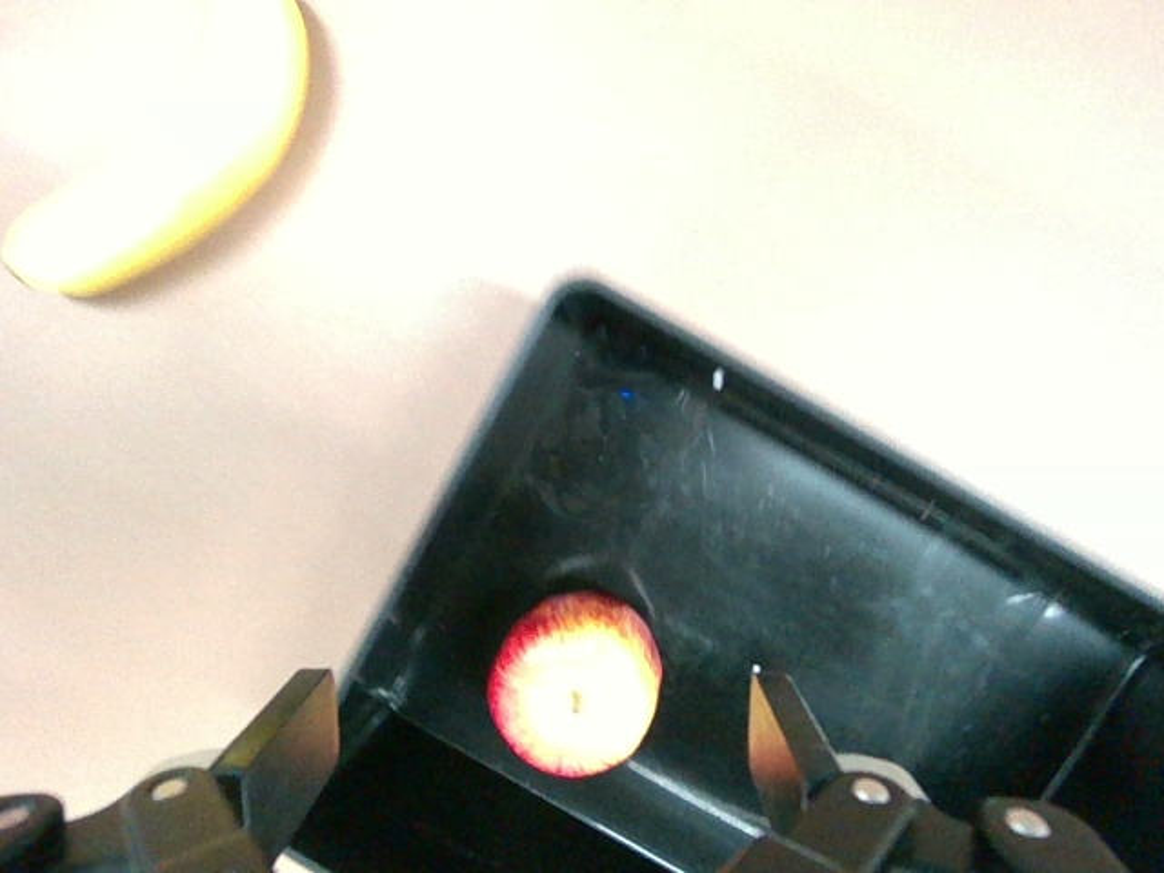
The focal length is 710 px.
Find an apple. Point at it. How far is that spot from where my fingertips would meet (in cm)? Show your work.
Where the fingertips would meet: pixel (543, 710), depth ~ 16.4 cm
Apple: pixel (575, 677), depth ~ 27.7 cm
Ahead = object depth - fingertip depth = 27.7 - 16.4 = 11.3 cm
Right of the fingertips ~ 0.6 cm
Down from the fingertips ~ 3.0 cm
Distance = sqrt(ahead**2 + right**2 + down**2) = sqrt(11.3**2 + 0.6**2 + 3.0**2) = 11.7 cm
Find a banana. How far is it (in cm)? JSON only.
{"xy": [122, 219], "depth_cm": 33.4}
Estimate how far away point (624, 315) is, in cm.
25.6
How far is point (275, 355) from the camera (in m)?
0.345
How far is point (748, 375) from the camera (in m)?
0.234
